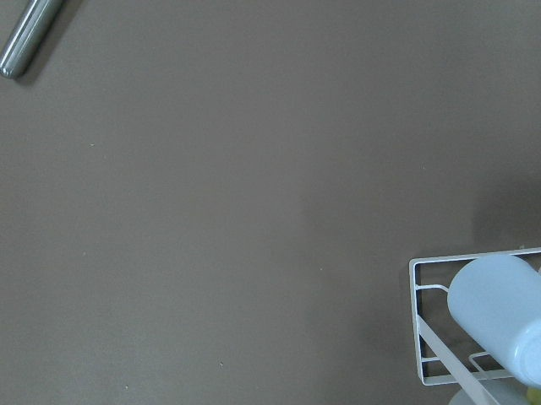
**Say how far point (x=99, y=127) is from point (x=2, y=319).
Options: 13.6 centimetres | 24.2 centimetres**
24.2 centimetres

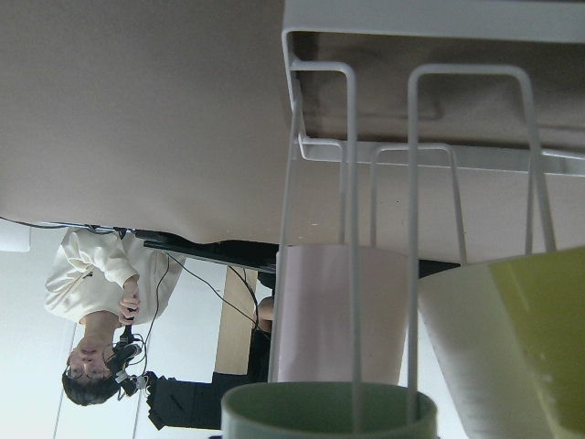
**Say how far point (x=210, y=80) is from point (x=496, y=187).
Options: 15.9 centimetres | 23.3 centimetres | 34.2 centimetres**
23.3 centimetres

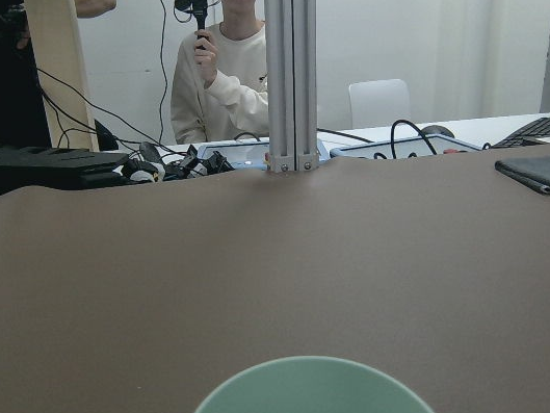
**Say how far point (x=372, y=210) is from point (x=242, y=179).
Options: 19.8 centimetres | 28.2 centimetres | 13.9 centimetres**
19.8 centimetres

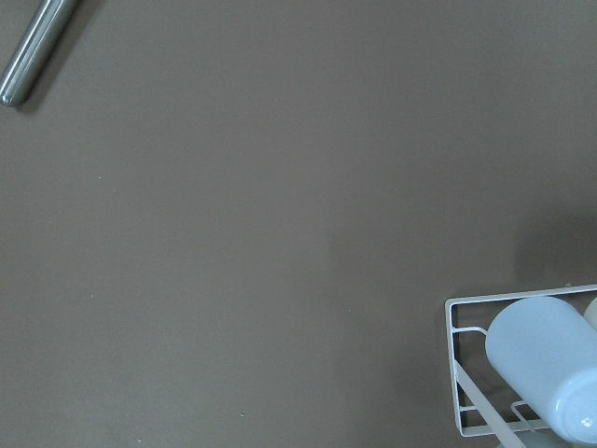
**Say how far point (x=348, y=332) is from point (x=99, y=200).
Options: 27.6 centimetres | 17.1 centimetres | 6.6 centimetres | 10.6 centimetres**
27.6 centimetres

